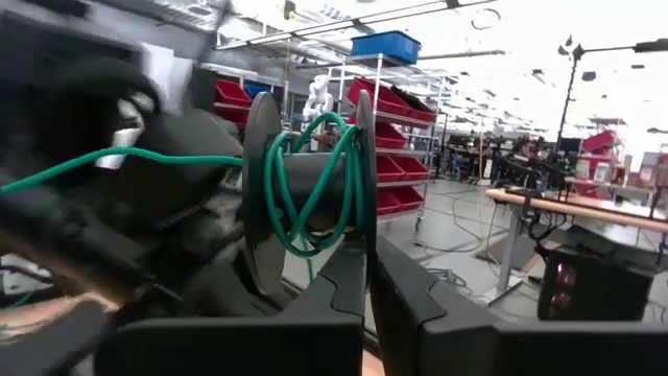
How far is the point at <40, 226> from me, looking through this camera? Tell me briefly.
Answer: Depth: 16.0 centimetres.
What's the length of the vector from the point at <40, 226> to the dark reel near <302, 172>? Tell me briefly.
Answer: Around 13.7 centimetres.
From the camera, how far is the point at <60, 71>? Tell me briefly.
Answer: Somewhere near 14.9 centimetres.
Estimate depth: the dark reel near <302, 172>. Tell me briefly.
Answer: Close to 12.3 centimetres.
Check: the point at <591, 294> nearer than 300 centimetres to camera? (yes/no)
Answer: Yes.
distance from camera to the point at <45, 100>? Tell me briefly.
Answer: About 15.0 centimetres.
